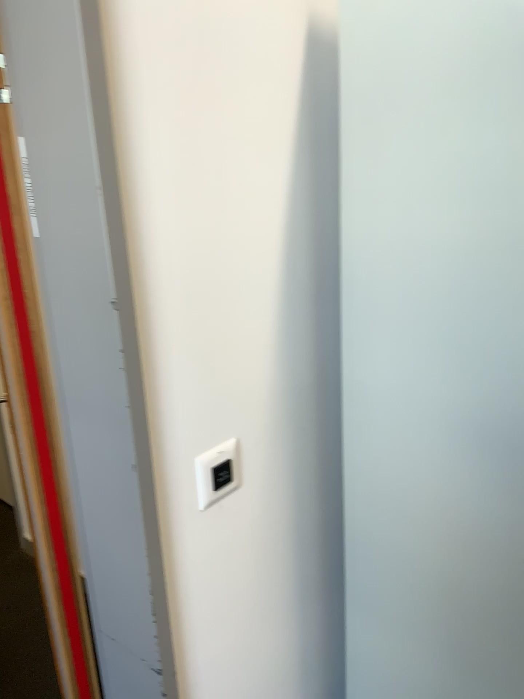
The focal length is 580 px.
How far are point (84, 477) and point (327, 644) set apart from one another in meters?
0.77

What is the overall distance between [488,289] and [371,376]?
0.87 feet

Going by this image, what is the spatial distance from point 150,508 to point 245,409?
23cm

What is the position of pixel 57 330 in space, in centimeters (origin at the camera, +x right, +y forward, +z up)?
(-29, 82, 2)

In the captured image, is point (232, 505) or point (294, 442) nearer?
point (232, 505)

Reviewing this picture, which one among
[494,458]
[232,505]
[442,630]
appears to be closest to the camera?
[494,458]

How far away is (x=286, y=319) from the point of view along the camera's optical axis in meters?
1.02

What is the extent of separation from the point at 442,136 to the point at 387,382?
0.40 m

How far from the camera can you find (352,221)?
98 centimetres

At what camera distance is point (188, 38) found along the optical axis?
77 cm

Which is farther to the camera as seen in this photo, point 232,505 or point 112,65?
point 232,505

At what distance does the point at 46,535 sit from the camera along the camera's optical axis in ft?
3.37

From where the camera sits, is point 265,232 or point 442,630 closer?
point 265,232

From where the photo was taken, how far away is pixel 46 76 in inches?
27.2

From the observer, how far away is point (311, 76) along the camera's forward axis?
98 cm

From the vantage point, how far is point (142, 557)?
0.82m

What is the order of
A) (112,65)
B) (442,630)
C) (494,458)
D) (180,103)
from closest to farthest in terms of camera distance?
(112,65) < (180,103) < (494,458) < (442,630)

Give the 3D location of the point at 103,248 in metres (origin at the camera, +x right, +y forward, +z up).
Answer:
(-0.19, 0.70, 0.11)

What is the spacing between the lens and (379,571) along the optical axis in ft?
3.67

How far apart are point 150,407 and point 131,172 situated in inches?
12.4

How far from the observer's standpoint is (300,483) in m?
1.13

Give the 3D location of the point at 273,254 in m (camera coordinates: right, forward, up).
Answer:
(0.02, 0.97, 0.15)

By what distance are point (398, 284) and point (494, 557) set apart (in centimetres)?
47
